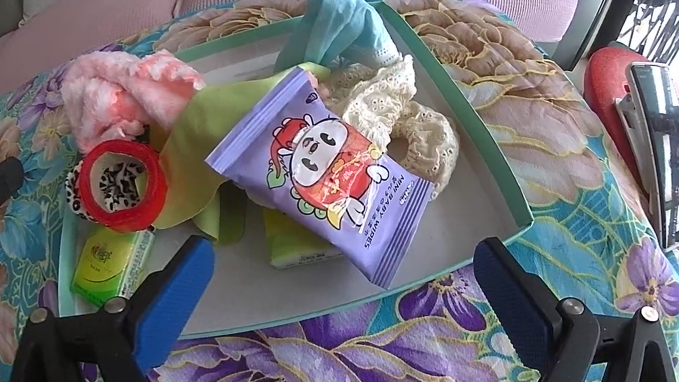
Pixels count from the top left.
Input: Planning a pinch grasp on the purple wipes pack: how wide is it?
Output: 0.047 m
Input: how far away is the floral blanket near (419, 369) from the camera in this shot
Output: 0.132 m
Input: What distance separates the pink fluffy cloth near (113, 95) from the camera?
Output: 0.162 m
